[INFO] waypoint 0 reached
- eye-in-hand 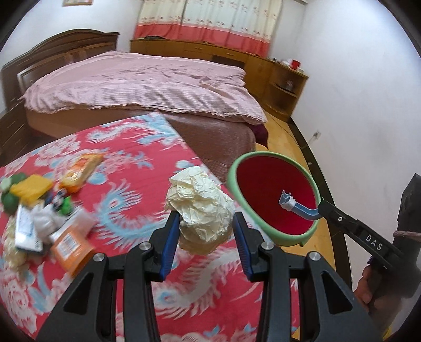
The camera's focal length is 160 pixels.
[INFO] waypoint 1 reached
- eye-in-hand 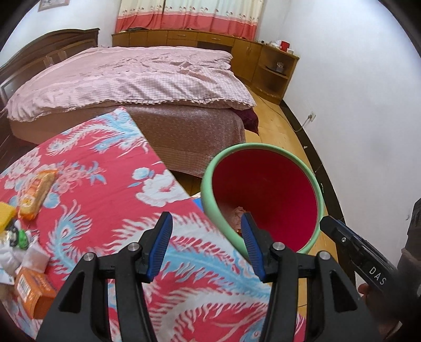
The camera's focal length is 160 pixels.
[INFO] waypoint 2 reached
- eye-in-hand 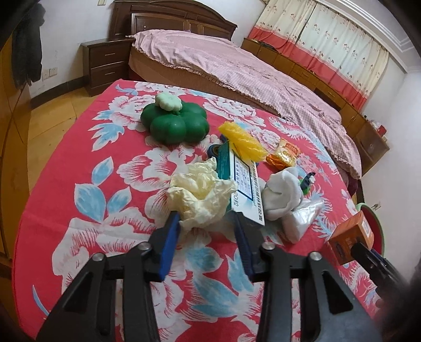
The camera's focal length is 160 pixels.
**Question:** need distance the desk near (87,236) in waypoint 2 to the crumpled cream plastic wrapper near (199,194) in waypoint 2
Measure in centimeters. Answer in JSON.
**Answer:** {"answer_cm": 11}

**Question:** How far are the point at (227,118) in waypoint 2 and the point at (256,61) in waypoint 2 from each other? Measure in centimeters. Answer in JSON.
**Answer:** {"answer_cm": 176}

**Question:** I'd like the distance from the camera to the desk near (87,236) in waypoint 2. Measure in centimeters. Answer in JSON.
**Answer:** {"answer_cm": 10}

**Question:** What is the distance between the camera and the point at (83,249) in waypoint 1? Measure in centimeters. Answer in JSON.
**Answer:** {"answer_cm": 13}

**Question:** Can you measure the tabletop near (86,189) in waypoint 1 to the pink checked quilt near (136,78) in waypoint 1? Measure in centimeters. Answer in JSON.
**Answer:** {"answer_cm": 60}

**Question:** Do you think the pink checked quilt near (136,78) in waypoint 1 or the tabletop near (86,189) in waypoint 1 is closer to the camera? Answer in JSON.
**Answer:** {"answer": "tabletop"}

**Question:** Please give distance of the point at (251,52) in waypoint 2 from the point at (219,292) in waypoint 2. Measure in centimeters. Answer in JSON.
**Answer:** {"answer_cm": 350}

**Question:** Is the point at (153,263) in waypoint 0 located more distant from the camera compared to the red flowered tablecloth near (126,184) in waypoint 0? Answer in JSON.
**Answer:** {"answer": false}

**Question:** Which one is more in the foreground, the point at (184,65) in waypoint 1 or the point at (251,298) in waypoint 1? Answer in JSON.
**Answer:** {"answer": "point at (251,298) in waypoint 1"}

